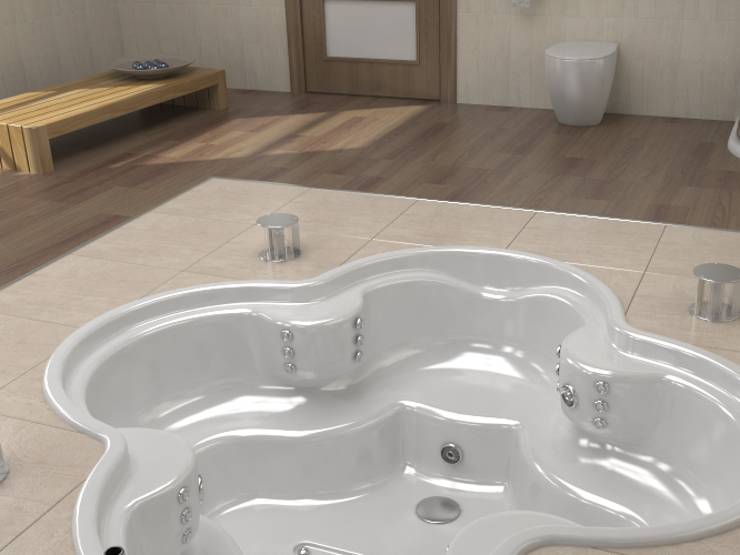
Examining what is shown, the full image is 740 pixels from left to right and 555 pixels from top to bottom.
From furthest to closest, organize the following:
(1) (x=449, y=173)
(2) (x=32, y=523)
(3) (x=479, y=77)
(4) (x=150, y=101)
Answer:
(3) (x=479, y=77) → (4) (x=150, y=101) → (1) (x=449, y=173) → (2) (x=32, y=523)

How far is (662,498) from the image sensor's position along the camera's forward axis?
9.03ft

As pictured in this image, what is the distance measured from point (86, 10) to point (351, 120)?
1.94m

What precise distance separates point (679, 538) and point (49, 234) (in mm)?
2725

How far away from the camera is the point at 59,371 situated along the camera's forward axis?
8.99 ft

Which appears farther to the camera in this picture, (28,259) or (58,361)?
(28,259)

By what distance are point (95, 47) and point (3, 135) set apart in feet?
5.76

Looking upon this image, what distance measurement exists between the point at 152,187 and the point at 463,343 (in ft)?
5.43

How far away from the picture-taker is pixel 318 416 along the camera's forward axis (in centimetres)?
326

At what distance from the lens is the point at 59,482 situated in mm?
2268

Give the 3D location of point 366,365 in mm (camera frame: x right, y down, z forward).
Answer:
(-13, 310, 3445)

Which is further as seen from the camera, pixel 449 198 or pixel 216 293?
pixel 449 198

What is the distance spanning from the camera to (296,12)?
5870mm

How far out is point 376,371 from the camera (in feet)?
11.4

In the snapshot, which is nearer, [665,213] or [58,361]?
[58,361]

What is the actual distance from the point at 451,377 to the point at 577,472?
2.28ft

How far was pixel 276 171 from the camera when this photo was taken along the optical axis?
14.9ft

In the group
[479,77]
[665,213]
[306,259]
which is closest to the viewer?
[306,259]

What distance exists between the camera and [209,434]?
319 centimetres

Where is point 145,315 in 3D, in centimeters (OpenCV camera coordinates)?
(-72, 12, 316)

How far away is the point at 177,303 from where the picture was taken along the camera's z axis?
127 inches

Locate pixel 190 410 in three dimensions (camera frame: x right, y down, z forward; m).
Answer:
(-0.59, 0.44, 3.26)

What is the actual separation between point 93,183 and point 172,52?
2137 millimetres
